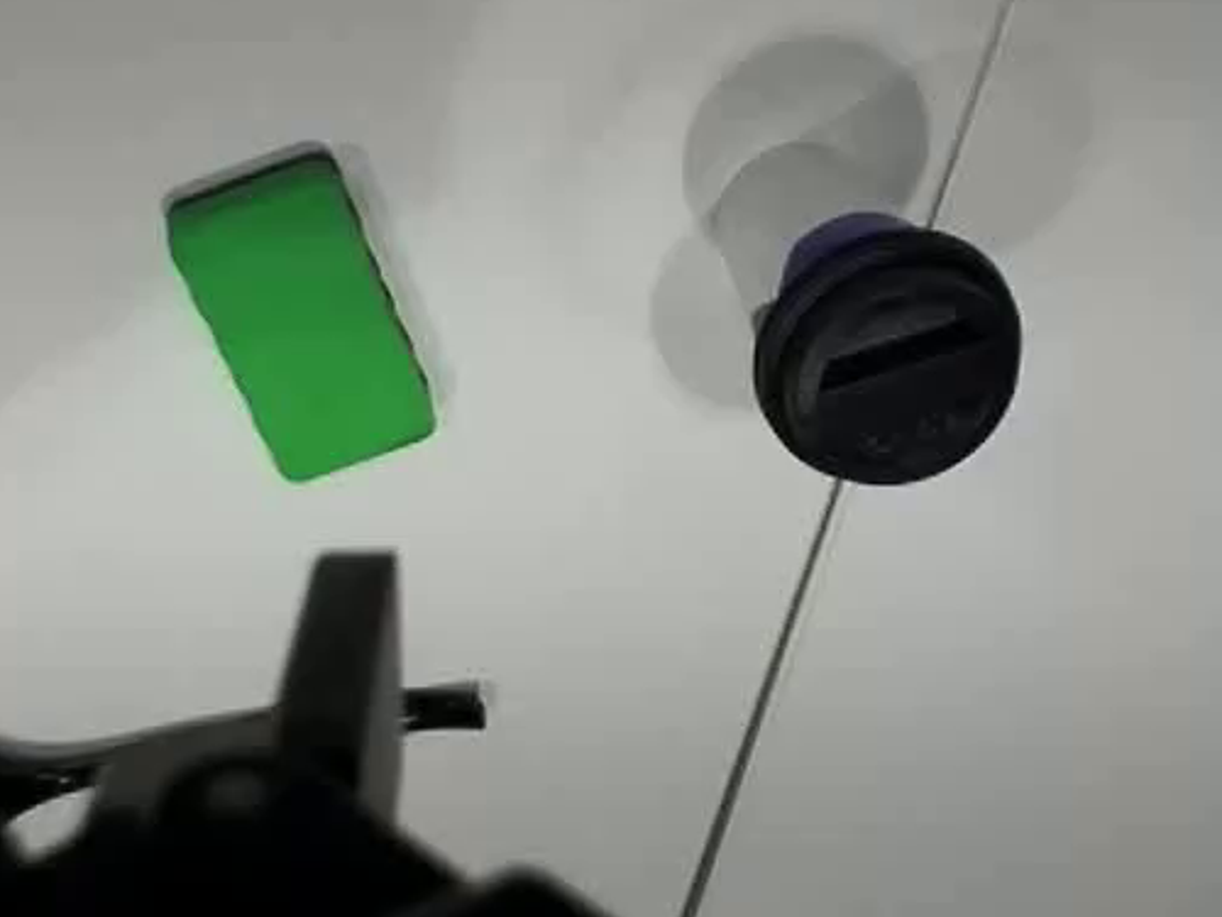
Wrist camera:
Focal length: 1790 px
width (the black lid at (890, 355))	79 millimetres.
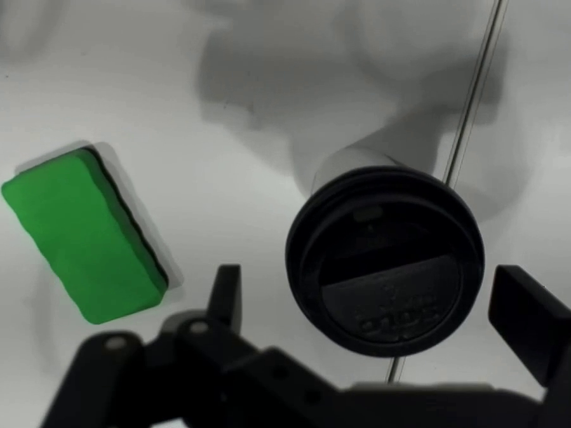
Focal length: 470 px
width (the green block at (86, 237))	57 millimetres.
